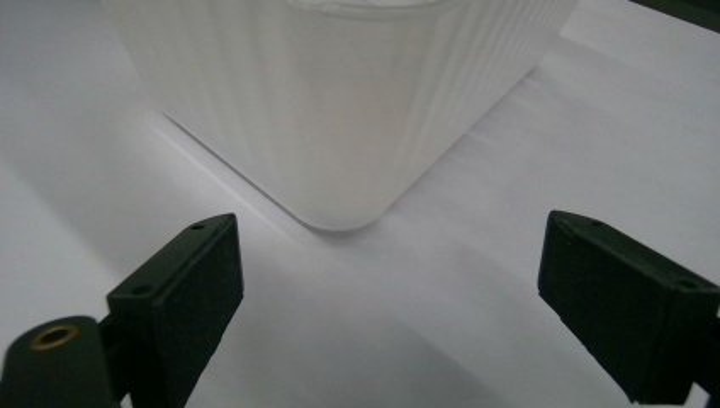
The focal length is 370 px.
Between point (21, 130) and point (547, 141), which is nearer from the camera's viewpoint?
point (21, 130)

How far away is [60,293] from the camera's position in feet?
0.391

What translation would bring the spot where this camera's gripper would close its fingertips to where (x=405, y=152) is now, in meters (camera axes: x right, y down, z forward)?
(0.006, -0.025, 0.006)

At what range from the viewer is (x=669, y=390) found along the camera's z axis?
63 mm

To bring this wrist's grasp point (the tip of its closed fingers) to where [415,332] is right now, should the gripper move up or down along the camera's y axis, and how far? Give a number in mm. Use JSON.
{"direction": "down", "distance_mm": 36}

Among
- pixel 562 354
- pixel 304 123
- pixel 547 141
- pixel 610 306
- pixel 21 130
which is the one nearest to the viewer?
pixel 610 306

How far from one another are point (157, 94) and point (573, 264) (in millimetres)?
163

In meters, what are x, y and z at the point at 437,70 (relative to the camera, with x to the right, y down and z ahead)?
(0.020, -0.035, 0.094)

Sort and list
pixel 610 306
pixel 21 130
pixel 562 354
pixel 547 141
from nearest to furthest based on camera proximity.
pixel 610 306, pixel 562 354, pixel 21 130, pixel 547 141

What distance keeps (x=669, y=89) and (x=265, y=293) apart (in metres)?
0.306

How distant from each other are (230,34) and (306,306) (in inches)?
3.42

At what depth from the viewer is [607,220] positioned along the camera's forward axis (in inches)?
6.87

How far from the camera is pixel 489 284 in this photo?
14.3 centimetres

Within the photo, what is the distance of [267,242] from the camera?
141mm

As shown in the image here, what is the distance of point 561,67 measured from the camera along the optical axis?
0.256 m

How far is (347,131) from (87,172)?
0.397ft

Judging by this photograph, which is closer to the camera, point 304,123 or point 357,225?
point 304,123

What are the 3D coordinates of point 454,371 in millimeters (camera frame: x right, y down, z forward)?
(32, 55, 122)

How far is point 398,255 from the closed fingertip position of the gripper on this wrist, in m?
0.035

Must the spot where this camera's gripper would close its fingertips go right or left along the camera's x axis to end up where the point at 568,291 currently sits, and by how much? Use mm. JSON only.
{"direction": "right", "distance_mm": 39}

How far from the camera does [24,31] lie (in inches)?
7.81

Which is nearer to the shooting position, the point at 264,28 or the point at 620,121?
the point at 264,28

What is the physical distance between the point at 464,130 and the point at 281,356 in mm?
133

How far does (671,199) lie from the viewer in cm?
18.9

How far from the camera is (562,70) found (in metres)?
0.253

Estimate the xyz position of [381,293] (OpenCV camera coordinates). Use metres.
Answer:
(0.008, 0.032, 0.135)

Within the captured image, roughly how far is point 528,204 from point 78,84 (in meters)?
0.226
